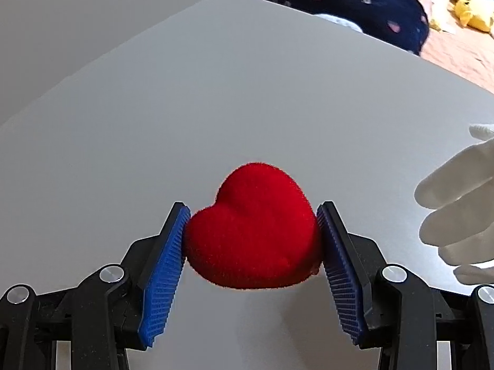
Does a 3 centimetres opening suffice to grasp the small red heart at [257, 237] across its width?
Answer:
no
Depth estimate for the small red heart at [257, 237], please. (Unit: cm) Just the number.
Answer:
9.9
